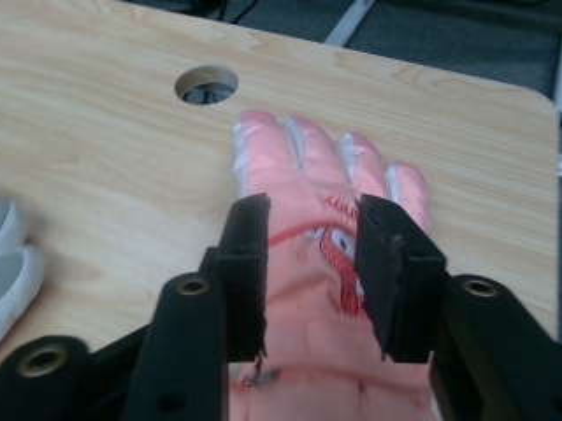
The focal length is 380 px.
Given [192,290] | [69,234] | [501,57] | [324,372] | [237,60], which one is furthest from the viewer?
[501,57]

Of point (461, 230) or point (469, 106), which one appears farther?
point (469, 106)

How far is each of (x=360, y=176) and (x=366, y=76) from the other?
137 mm

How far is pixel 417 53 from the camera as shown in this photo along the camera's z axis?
1.33m

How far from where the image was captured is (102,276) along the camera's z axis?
20.3 cm

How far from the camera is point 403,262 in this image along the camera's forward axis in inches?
2.94

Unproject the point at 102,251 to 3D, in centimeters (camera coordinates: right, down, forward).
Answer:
(-10.0, 2.3, 21.1)

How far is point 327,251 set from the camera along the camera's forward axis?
0.16 m

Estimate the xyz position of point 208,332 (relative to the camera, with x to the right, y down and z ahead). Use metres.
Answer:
(-0.012, 0.019, 0.060)

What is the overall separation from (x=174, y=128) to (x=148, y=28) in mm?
141

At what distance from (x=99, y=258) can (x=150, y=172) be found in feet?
0.21

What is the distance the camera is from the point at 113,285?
0.656 feet

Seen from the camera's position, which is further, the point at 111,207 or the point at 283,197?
the point at 111,207

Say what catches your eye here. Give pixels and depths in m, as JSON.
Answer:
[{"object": "pink glove", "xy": [317, 264], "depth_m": 0.152}]

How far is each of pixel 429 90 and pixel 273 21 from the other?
1329 millimetres

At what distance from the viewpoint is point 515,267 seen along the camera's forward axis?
0.20 m

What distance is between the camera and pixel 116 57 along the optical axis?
32.0 cm

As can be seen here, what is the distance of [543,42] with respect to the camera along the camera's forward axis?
4.431ft
